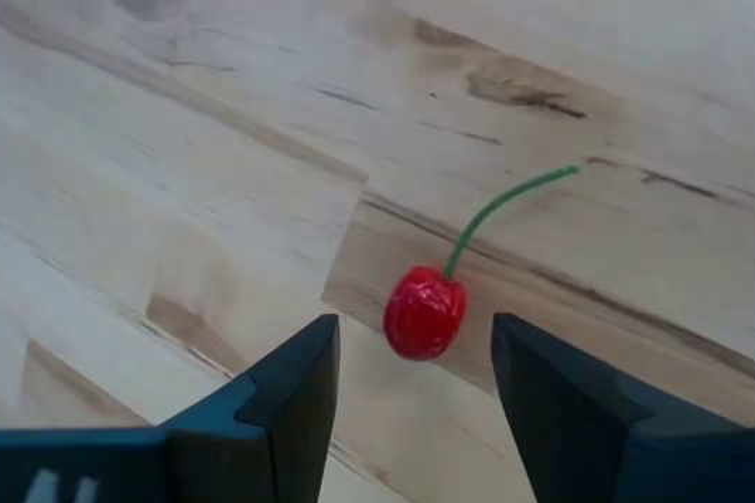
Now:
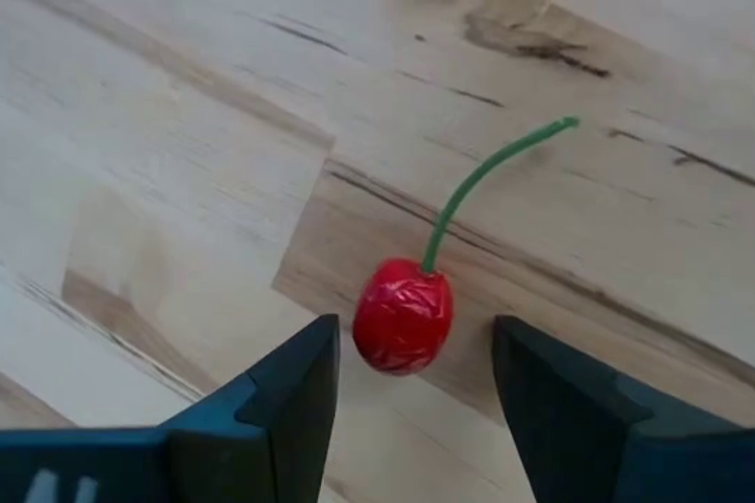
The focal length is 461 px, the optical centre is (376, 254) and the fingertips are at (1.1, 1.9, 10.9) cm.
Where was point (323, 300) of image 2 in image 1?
[363, 307]
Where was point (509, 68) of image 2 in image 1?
[506, 114]
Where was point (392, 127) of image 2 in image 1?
[415, 165]
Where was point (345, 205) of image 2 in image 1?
[378, 228]
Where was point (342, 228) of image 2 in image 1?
[376, 246]
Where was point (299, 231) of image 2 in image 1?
[341, 251]
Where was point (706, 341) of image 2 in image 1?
[689, 329]
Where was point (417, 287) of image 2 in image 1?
[437, 289]
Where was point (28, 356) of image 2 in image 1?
[117, 368]
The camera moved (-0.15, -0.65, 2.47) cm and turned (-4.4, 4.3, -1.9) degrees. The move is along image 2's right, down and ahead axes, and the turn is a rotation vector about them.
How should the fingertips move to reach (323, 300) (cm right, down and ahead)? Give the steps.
In image 1: (363, 307)
Lens distortion: small
Corrected for the turn = (363, 307) rotated by (4.4, -4.3, 1.9) degrees = (327, 271)
Shift in y = 271 − 300 = -29 px
Pixels from centre = 271 − 254 = 17 px
Depth = (focal length × move down − pixels from centre × move ahead) / shift = (461 × (-0.65) − 17 × 2.47) / (-29) = (-299.65 − 41.99) / (-29) = -341.64 / (-29) = 11.8 cm
Right of the camera = (x − centre x) × depth / focal length = (323 − 376) × 11.8 / 461 = -1.4 cm
Down from the camera = (y − centre y) × depth / focal length = (300 − 254) × 11.8 / 461 = 1.2 cm
From the fingertips = (right, down, depth) − fingertips = (-1.4, 1.2, 11.8) − (1.1, 1.9, 10.9) = (-2.5, -0.7, 0.9) cm
Would closing now pinch that exact spot? maybe
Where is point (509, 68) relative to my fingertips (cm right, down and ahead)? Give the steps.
In image 1: (506, 114)
Lens distortion: small
Corrected for the turn = (506, 114) rotated by (4.4, -4.3, 1.9) degrees = (477, 81)
Shift in x = 477 − 509 = -32 px
Pixels from centre = 477 − 376 = 101 px
Depth = (focal length × move right − pixels from centre × move ahead) / shift = (461 × (-0.15) − 101 × 2.47) / (-32) = (-69.15 − 249.47) / (-32) = -318.62 / (-32) = 10.0 cm
Right of the camera = (x − centre x) × depth / focal length = (509 − 376) × 10.0 / 461 = 2.9 cm
Down from the camera = (y − centre y) × depth / focal length = (68 − 254) × 10.0 / 461 = -4.0 cm
From the fingertips = (right, down, depth) − fingertips = (2.9, -4.0, 10.0) − (1.1, 1.9, 10.9) = (1.8, -5.9, -0.9) cm
Would closing now pinch that exact spot? no
